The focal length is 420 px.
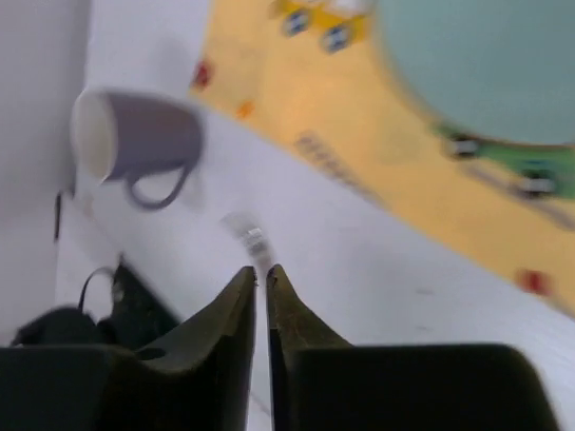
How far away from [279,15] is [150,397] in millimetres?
344

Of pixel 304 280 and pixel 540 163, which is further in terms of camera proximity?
pixel 304 280

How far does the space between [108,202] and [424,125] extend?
1.533 feet

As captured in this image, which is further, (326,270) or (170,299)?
(170,299)

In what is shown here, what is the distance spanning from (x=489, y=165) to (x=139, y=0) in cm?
41.6

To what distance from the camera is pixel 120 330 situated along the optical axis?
1.557 feet

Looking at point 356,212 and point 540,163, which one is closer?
point 540,163

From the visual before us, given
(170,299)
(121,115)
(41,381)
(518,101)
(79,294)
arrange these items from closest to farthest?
(41,381), (518,101), (121,115), (170,299), (79,294)

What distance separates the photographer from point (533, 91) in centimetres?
22.0

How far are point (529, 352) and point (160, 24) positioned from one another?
444mm

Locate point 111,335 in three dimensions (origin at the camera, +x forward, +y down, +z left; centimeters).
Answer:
(45.6, 13.4, 19.7)

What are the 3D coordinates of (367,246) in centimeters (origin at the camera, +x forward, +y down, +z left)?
(30.9, 2.3, -5.9)

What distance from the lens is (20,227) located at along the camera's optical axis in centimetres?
64.7

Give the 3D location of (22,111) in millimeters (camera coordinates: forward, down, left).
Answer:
(560, -144, 365)

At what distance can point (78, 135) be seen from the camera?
1.197 feet

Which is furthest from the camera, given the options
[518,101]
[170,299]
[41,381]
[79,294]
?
[79,294]

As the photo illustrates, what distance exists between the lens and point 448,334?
0.277 m

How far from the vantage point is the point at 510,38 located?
0.225m

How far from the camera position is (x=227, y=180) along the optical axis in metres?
0.405

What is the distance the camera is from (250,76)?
0.364 meters

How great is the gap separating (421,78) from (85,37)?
0.498 metres

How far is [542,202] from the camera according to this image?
22.9 centimetres

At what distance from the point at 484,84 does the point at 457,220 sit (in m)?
0.081
